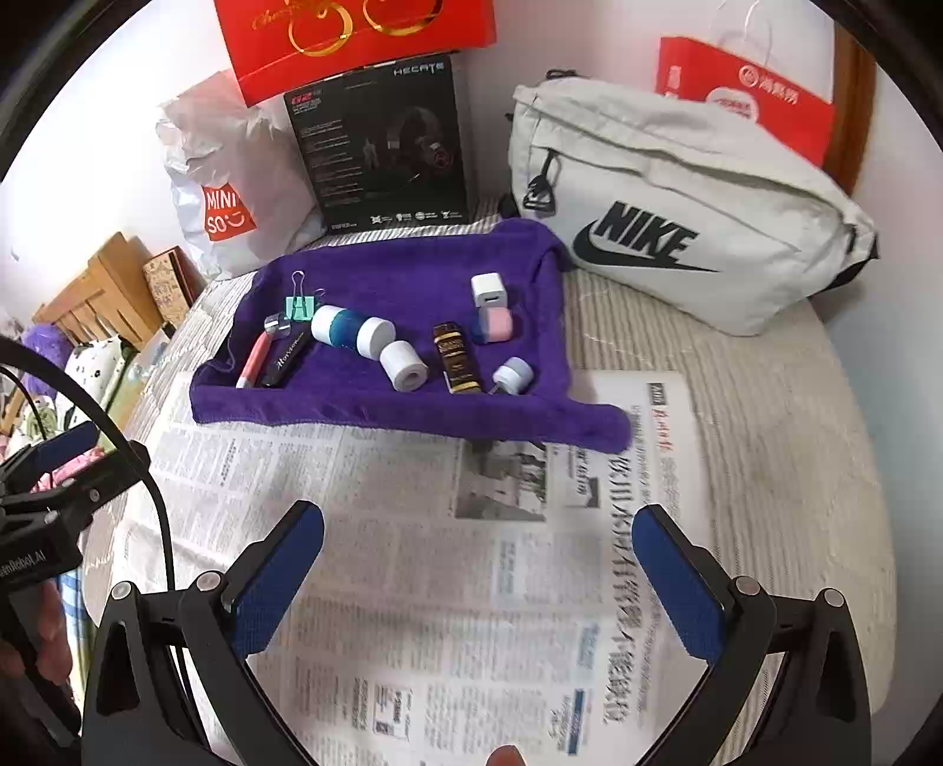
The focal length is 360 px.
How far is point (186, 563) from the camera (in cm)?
20.8
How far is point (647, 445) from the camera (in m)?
0.243
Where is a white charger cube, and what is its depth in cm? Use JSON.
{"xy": [489, 291], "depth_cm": 31.2}
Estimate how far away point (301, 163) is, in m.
0.371
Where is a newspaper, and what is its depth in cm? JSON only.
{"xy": [476, 604], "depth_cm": 19.6}
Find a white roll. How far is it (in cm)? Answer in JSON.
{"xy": [407, 373], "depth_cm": 27.2}
